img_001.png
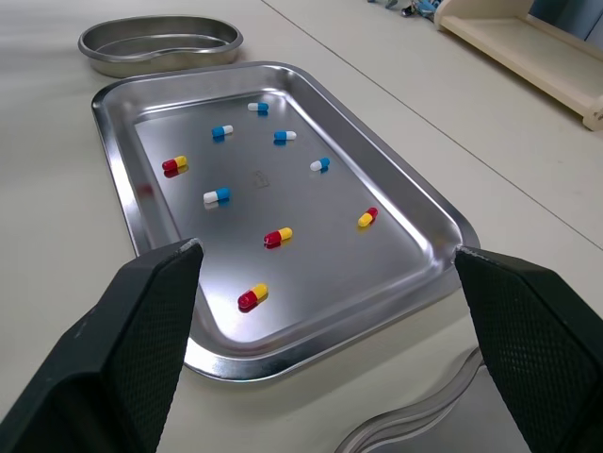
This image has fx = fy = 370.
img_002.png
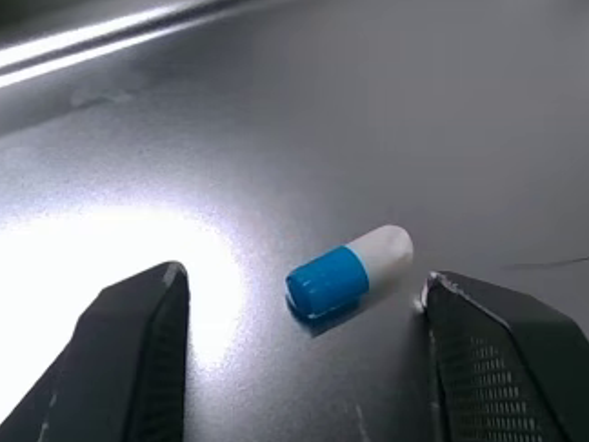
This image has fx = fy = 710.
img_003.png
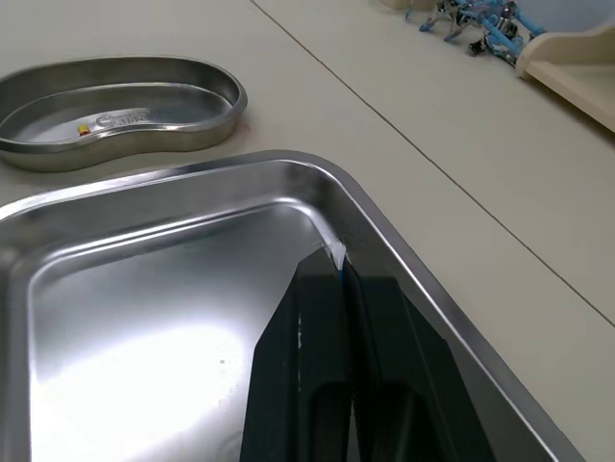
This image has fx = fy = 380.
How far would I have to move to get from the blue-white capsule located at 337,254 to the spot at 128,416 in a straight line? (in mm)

119 mm

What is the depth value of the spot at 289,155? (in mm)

237 mm

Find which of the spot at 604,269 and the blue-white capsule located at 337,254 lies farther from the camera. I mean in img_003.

the spot at 604,269

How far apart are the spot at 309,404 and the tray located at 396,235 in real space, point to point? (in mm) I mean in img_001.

138 mm

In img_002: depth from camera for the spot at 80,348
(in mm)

82 mm

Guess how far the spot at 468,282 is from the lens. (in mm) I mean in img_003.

220 mm

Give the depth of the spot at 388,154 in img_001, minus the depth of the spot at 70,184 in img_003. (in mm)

69 mm

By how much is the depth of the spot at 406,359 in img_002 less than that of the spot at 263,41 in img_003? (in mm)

309 mm

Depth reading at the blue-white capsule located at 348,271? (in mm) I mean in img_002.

102 mm

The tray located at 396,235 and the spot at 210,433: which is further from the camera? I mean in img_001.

the tray located at 396,235

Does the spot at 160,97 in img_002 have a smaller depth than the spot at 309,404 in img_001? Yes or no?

yes

